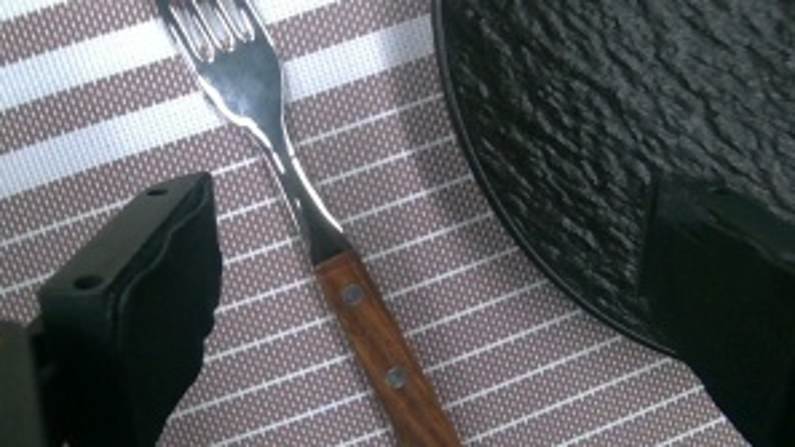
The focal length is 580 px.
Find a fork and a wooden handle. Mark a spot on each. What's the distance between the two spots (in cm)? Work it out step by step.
Fork: at (212, 25), depth ≈ 16.3 cm
Wooden handle: at (421, 429), depth ≈ 17.1 cm
Gap across the image ≈ 13.1 cm
Depth gap = 17.1 - 16.3 = 0.8 cm
Distance = √(gap across the image² + depth gap²) = √(13.1² + 0.8²) = 13.1 cm
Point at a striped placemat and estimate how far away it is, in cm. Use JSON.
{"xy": [52, 111], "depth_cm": 16.2}
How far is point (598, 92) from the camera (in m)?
0.164
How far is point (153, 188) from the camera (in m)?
0.091
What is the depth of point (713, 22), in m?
0.168
